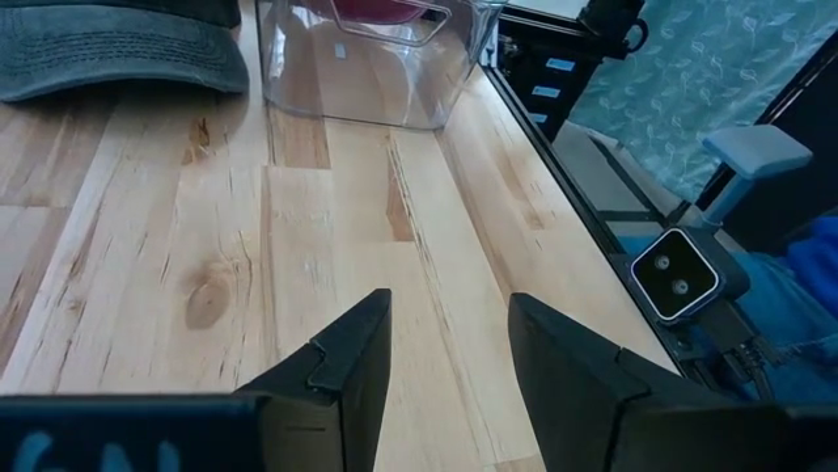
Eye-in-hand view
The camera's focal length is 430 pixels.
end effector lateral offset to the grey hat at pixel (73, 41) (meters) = 0.21 left
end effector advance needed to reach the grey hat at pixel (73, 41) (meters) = 0.17
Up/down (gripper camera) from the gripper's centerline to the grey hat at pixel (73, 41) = up
